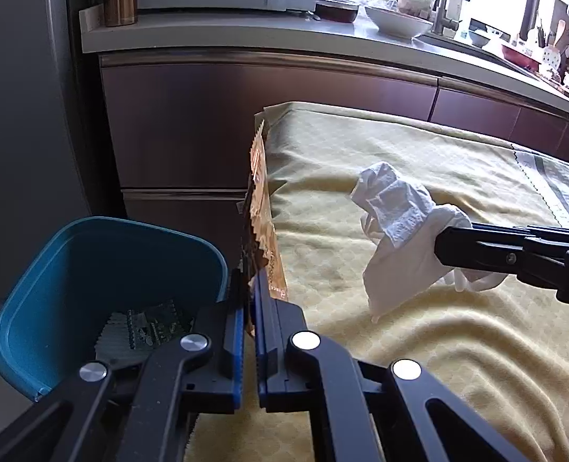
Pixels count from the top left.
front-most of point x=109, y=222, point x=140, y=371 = point x=140, y=371
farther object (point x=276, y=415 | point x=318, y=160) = point x=318, y=160
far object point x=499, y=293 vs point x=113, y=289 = point x=113, y=289
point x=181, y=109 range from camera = 0.581 metres
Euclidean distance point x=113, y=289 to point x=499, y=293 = 0.406 metres
